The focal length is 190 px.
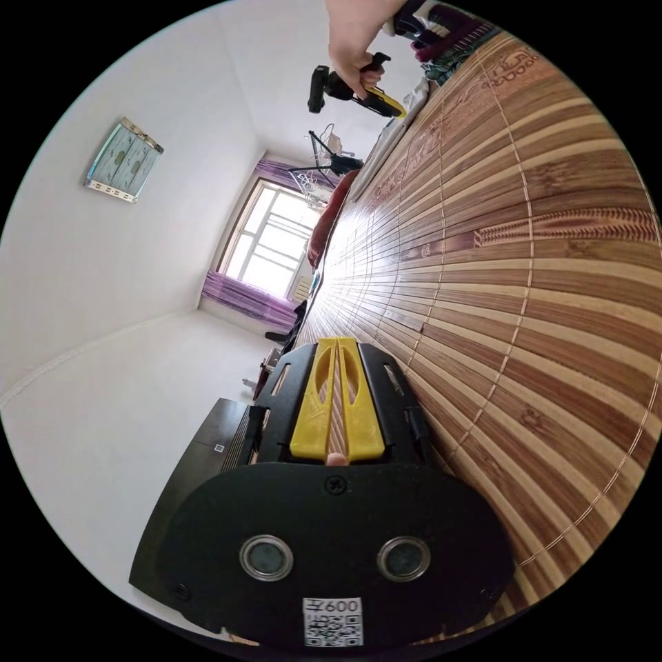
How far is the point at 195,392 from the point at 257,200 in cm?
398.0

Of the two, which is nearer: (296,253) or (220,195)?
(220,195)

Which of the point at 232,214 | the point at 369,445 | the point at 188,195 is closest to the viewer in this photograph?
the point at 369,445

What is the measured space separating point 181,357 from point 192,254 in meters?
1.936

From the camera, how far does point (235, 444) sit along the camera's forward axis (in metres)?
1.581

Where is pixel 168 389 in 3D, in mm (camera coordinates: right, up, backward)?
(-1959, -615, -1769)

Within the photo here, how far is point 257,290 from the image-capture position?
3907 millimetres

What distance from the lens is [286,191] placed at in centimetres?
346.5

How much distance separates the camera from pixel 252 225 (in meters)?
3.660

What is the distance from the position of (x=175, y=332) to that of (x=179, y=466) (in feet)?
8.000

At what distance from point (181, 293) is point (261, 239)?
2019mm

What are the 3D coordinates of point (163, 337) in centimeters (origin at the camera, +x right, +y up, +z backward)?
(-271.0, -0.3, -240.8)

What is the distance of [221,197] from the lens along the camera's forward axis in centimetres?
274.1

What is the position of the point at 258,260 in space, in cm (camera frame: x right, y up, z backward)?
(-165.9, 169.0, -390.4)

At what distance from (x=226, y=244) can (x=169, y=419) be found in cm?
360.2

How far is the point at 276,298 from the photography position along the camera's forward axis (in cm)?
400.6

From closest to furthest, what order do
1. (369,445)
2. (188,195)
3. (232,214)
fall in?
1. (369,445)
2. (188,195)
3. (232,214)

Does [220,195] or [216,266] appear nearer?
[220,195]

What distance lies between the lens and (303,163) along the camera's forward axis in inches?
122.07

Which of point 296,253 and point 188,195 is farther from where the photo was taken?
point 296,253

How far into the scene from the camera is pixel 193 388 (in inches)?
79.54

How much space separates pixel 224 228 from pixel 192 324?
212.8 centimetres

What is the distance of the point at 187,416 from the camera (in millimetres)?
1642
